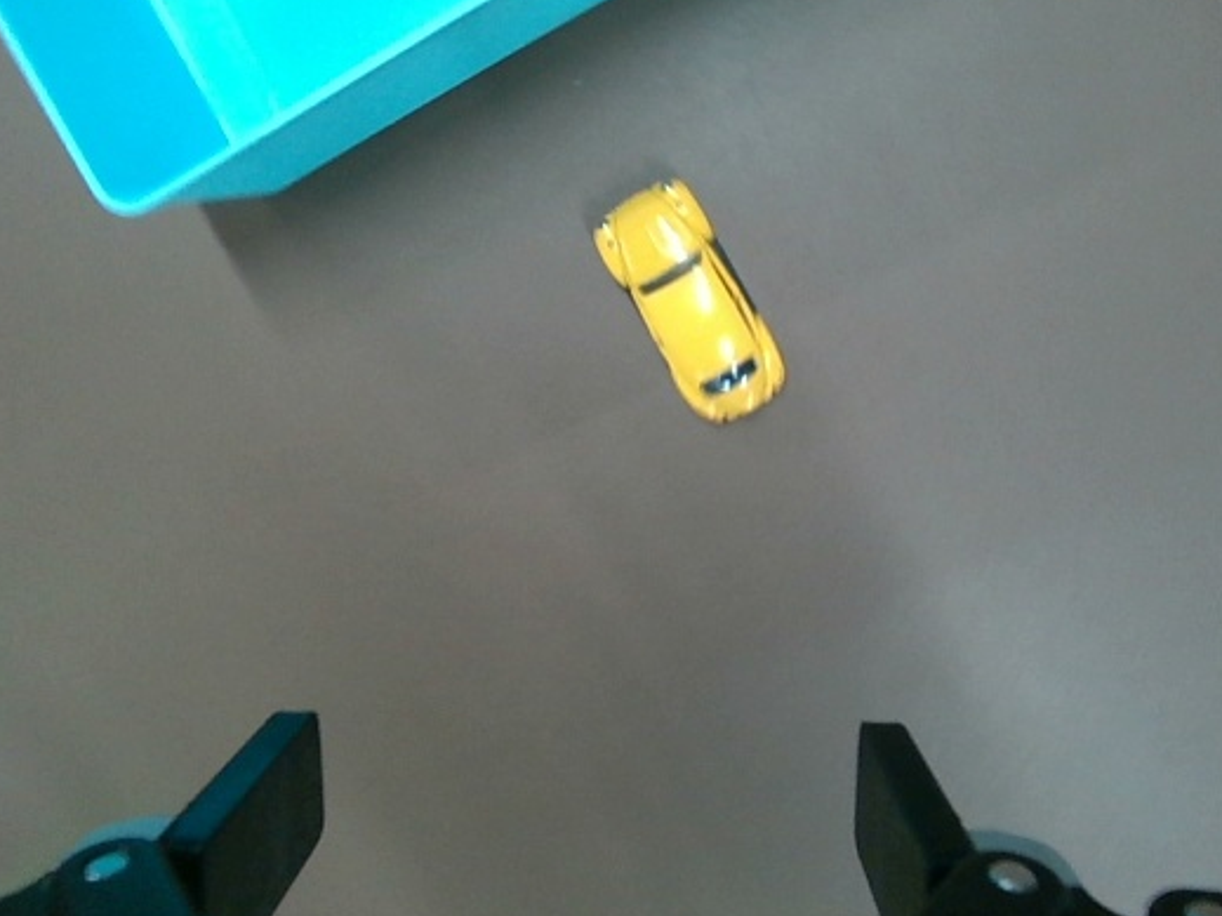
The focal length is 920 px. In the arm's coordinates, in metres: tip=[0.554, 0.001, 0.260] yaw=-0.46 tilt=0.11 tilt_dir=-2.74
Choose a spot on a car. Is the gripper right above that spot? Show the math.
Car: at (695, 297)
Spot straight below the gripper: (668, 459)
Offset right in the image ~ 0.014 m
Offset up in the image ~ 0.076 m
Image right, in the arm's axes = (cos(yaw), sin(yaw)) = (cos(-0.46), sin(-0.46)) = (0.896, -0.444)
Image up, in the arm's axes = (-sin(yaw), cos(yaw)) = (0.444, 0.896)
Move = offset right * image right + offset up * image up = 0.014 * (0.896, -0.444) + 0.076 * (0.444, 0.896) = (0.046, 0.062) m
New position = tip + move = (0.554, 0.001) + (0.046, 0.062) = (0.600, 0.063) m
Length of the move = sqrt(0.046**2 + 0.062**2) = 0.077 m
Lined up (within 0.02 m)? 0.077 >= 0.02, so no
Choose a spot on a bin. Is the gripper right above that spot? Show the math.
Bin: at (121, 67)
Spot straight below the gripper: (668, 459)
Offset right in the image ~ -0.217 m
Offset up in the image ~ 0.173 m
Image right, in the arm's axes = (cos(yaw), sin(yaw)) = (cos(-0.46), sin(-0.46)) = (0.896, -0.444)
Image up, in the arm's axes = (-sin(yaw), cos(yaw)) = (0.444, 0.896)
Move = offset right * image right + offset up * image up = -0.217 * (0.896, -0.444) + 0.173 * (0.444, 0.896) = (-0.118, 0.251) m
New position = tip + move = (0.554, 0.001) + (-0.118, 0.251) = (0.436, 0.252) m
Length of the move = sqrt((-0.118)**2 + 0.251**2) = 0.277 m
Lined up (within 0.02 m)? 0.277 >= 0.02, so no
